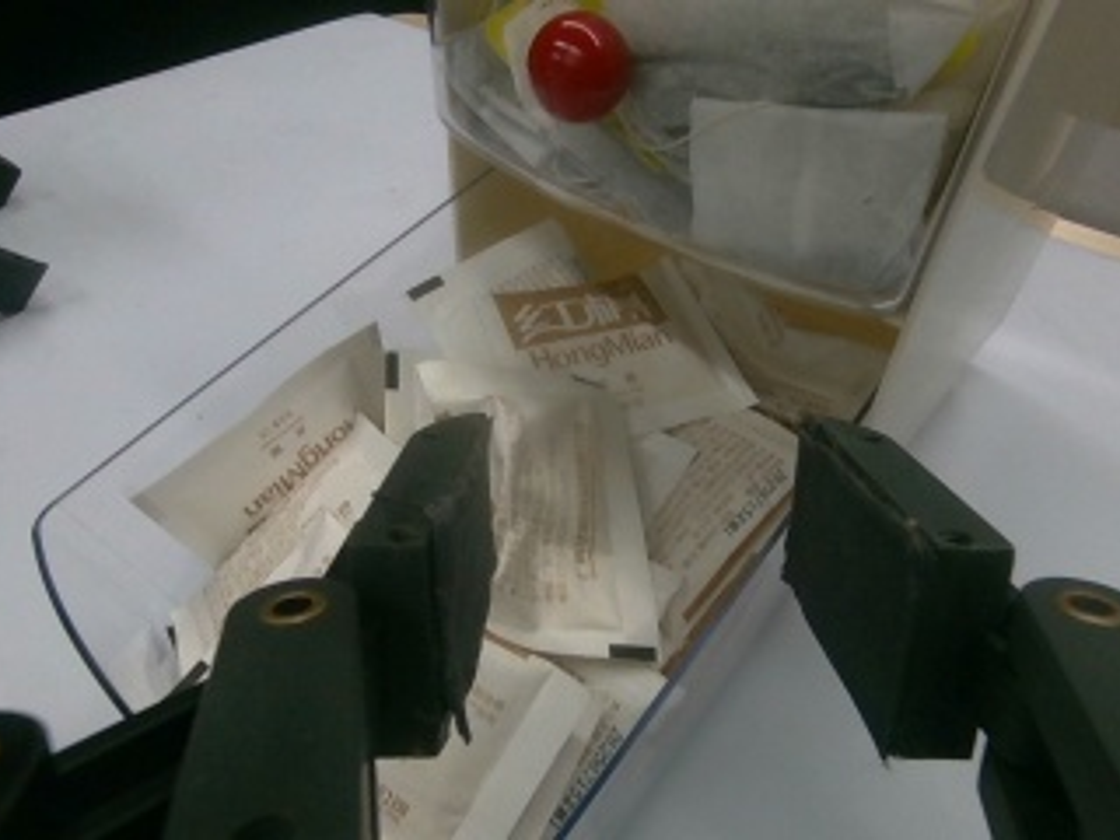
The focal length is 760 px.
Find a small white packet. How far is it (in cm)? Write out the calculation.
Position in the image: (621, 334)
Edges: (455, 266), (744, 383)
Span in the image = sqrt((744 - 455)**2 + (383 - 266)**2) = 312 px
Physical span ~ 8.2 cm
Depth = focal length * physical span / span in the image = 760 * 8.2 / 312 = 20.0 cm
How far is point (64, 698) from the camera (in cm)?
18.4
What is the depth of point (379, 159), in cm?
38.4
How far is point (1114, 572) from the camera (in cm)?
22.4
